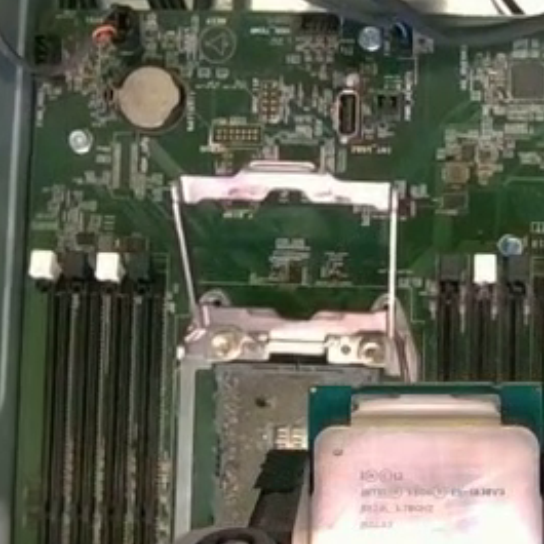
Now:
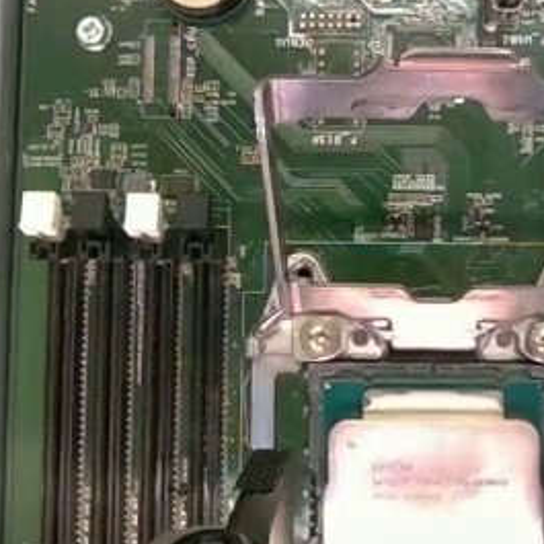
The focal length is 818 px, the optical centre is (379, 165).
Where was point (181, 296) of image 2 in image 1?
[134, 317]
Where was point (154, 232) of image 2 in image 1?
[115, 278]
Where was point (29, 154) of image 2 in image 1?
[36, 221]
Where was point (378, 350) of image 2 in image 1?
[262, 354]
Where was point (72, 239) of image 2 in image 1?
[63, 280]
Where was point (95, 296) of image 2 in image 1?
[78, 317]
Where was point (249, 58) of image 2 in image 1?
[182, 159]
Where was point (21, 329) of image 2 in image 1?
[29, 337]
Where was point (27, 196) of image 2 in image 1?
[34, 252]
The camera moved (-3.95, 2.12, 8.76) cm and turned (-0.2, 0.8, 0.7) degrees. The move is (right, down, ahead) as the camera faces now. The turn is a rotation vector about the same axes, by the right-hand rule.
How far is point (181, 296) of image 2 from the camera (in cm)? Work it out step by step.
Same point in image 1: (134, 317)
Lens distortion: small
Without the rotation = (134, 317) rotated by (0.2, -0.8, -0.7) degrees = (124, 318)
Disparity in x = 124 - 181 = -57 px
Pixels from centre = 124 - 379 = -255 px
Depth = (focal length * move right - pixels from centre * move ahead) / disparity = (818 * (-3.95) - (-255) * 8.76) / (-57) = (-3231.1 - (-2233.8)) / (-57) = -997.3 / (-57) = 17.5 cm
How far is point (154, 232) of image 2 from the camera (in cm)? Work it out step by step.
Same point in image 1: (115, 278)
Lens distortion: small
Without the rotation = (115, 278) rotated by (0.2, -0.8, -0.7) degrees = (104, 279)
Disparity in x = 104 - 154 = -50 px
Pixels from centre = 104 - 379 = -275 px
Depth = (focal length * move right - pixels from centre * move ahead) / disparity = (818 * (-3.95) - (-275) * 8.76) / (-50) = (-3231.1 - (-2409)) / (-50) = -822.1 / (-50) = 16.4 cm
